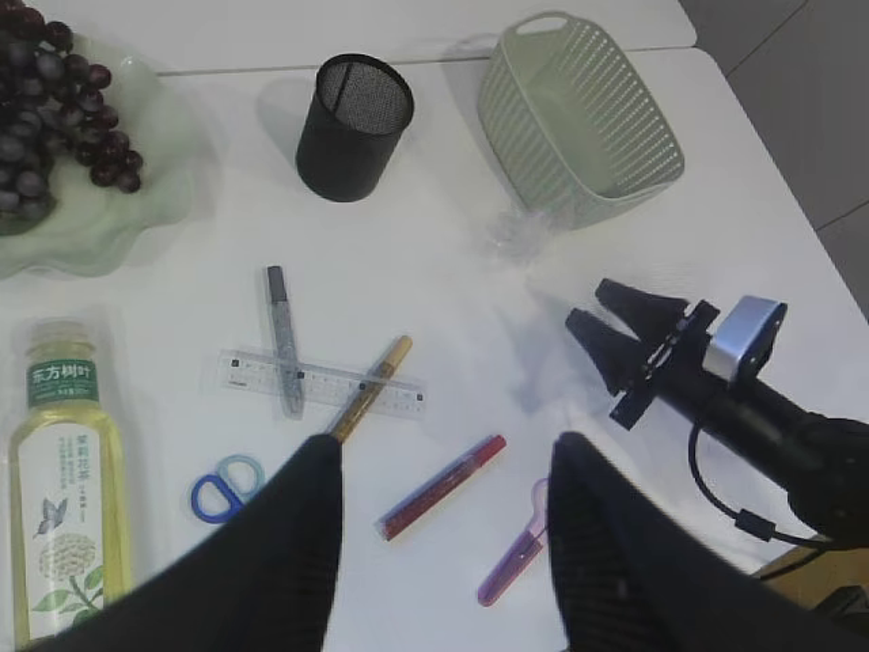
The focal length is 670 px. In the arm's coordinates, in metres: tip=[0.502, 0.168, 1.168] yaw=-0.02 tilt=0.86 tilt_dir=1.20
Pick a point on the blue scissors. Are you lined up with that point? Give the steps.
Blue scissors: at (222, 481)
Spot straight below the gripper: (222, 570)
Offset right in the picture ~ -0.009 m
Offset up in the picture ~ 0.059 m
Picture right, in the arm's axes = (cos(yaw), sin(yaw)) = (cos(-0.02), sin(-0.02)) = (1.000, -0.020)
Picture up, in the arm's axes = (-sin(yaw), cos(yaw)) = (0.020, 1.000)
Move = offset right * picture right + offset up * picture up = -0.009 * (1.000, -0.020) + 0.059 * (0.020, 1.000) = (-0.008, 0.059) m
Goal = tip + move = (0.502, 0.168) + (-0.008, 0.059) = (0.494, 0.227) m
Distance to move = sqrt((-0.008)**2 + 0.059**2) = 0.060 m
Lined up (within 0.02 m)? 0.060 >= 0.02, so no
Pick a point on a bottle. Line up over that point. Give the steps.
Bottle: at (71, 537)
Spot straight below the gripper: (222, 570)
Offset right in the picture ~ -0.092 m
Offset up in the picture ~ 0.014 m
Picture right, in the arm's axes = (cos(yaw), sin(yaw)) = (cos(-0.02), sin(-0.02)) = (1.000, -0.020)
Picture up, in the arm's axes = (-sin(yaw), cos(yaw)) = (0.020, 1.000)
Move = offset right * picture right + offset up * picture up = -0.092 * (1.000, -0.020) + 0.014 * (0.020, 1.000) = (-0.092, 0.016) m
Goal = tip + move = (0.502, 0.168) + (-0.092, 0.016) = (0.410, 0.184) m
Distance to move = sqrt((-0.092)**2 + 0.016**2) = 0.093 m
Lined up to begin with (within 0.02 m)? 0.093 >= 0.02, so no
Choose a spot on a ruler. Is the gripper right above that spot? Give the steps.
Ruler: at (242, 370)
Spot straight below the gripper: (222, 570)
Offset right in the picture ~ -0.007 m, ignoring height (the point only appears right of the landing spot because of the viewpoint)
Offset up in the picture ~ 0.142 m
Picture right, in the arm's axes = (cos(yaw), sin(yaw)) = (cos(-0.02), sin(-0.02)) = (1.000, -0.020)
Picture up, in the arm's axes = (-sin(yaw), cos(yaw)) = (0.020, 1.000)
Move = offset right * picture right + offset up * picture up = -0.007 * (1.000, -0.020) + 0.142 * (0.020, 1.000) = (-0.004, 0.142) m
Goal = tip + move = (0.502, 0.168) + (-0.004, 0.142) = (0.498, 0.310) m
Distance to move = sqrt((-0.004)**2 + 0.142**2) = 0.142 m
Lined up (within 0.02 m)? 0.142 >= 0.02, so no
